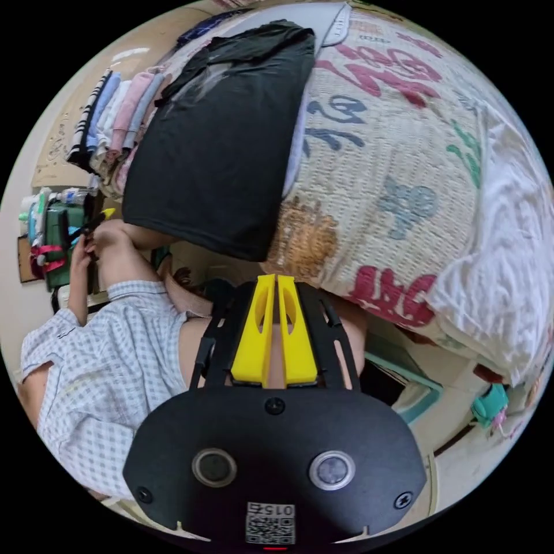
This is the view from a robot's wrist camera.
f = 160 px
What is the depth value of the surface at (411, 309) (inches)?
9 inches
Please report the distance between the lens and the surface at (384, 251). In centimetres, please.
21 centimetres
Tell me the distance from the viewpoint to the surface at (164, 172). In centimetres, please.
33 centimetres
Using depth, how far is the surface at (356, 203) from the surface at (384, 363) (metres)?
0.55 metres
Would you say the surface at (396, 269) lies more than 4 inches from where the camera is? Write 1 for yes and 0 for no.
1
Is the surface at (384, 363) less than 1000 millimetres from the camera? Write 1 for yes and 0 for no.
1
